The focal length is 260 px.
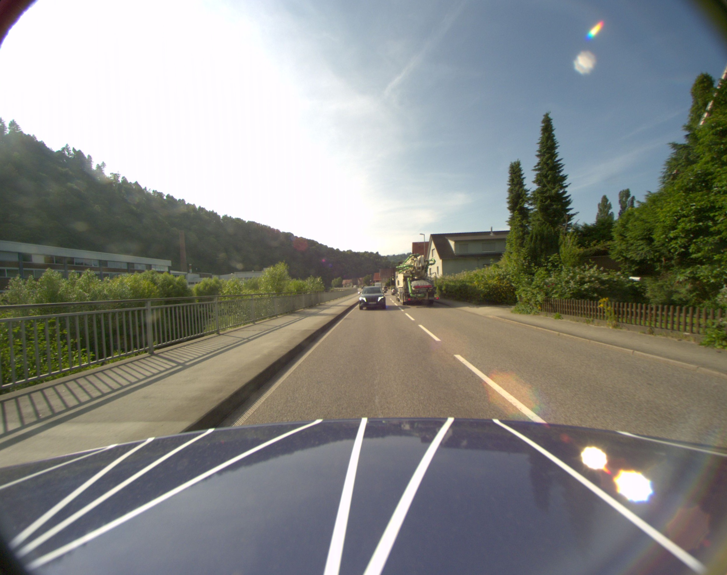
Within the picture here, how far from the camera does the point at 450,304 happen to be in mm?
19468

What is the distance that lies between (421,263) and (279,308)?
9407 millimetres

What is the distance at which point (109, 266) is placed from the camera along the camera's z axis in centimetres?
5323

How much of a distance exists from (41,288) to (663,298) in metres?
48.8

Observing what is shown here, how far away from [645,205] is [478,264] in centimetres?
2384

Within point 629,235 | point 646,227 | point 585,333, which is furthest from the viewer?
point 629,235

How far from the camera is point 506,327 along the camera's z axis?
31.0 ft

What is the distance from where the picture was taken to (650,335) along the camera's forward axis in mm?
6206

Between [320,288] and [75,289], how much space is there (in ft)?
92.2

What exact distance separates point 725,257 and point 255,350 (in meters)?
14.0

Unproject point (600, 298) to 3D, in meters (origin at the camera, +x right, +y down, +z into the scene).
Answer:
(9.40, 0.31, 10.19)

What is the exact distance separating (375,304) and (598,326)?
12367 millimetres

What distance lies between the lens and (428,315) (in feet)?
47.1

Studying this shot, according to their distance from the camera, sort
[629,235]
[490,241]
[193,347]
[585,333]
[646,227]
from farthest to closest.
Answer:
1. [490,241]
2. [629,235]
3. [646,227]
4. [585,333]
5. [193,347]

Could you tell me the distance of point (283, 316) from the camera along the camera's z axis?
1462 centimetres

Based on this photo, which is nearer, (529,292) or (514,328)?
(514,328)

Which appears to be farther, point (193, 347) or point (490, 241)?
point (490, 241)

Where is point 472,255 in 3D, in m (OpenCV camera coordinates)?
(15.13, -4.90, 35.88)

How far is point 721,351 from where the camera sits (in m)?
4.87

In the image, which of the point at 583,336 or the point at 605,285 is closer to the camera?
the point at 583,336

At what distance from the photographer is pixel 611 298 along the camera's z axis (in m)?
10.4

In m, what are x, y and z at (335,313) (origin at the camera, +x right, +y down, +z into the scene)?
(-1.74, 1.36, 14.82)

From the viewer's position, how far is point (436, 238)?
39340 mm
